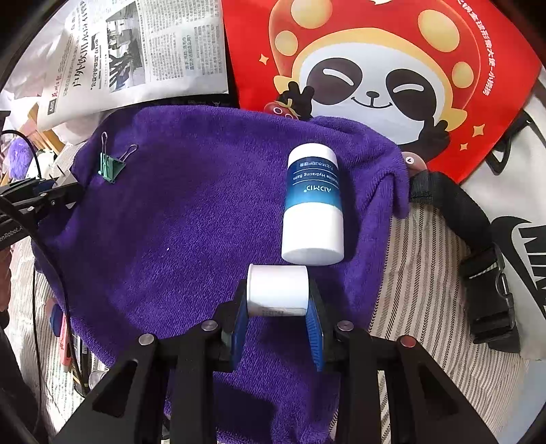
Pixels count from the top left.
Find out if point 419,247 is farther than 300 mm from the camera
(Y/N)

N

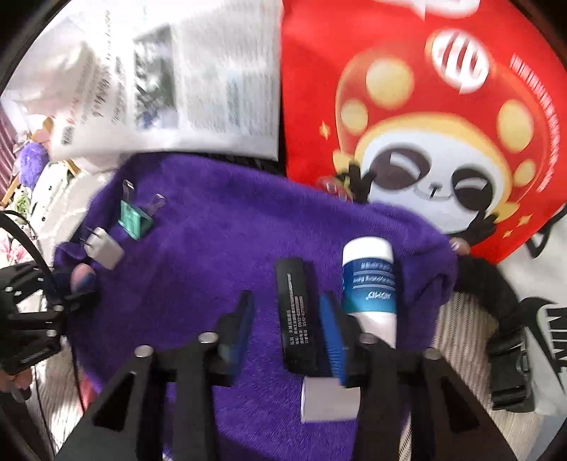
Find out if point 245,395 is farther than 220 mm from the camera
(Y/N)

N

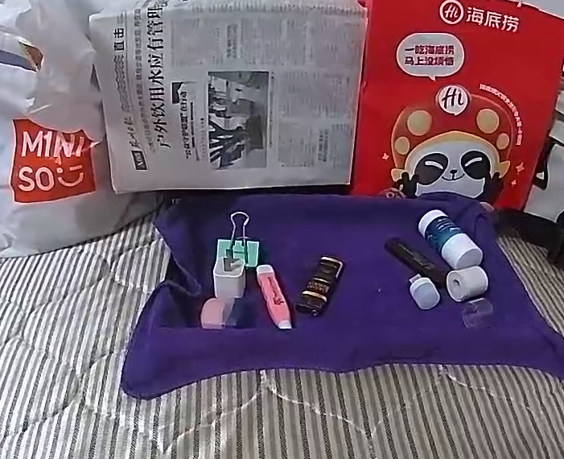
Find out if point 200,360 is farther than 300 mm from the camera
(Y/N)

Y

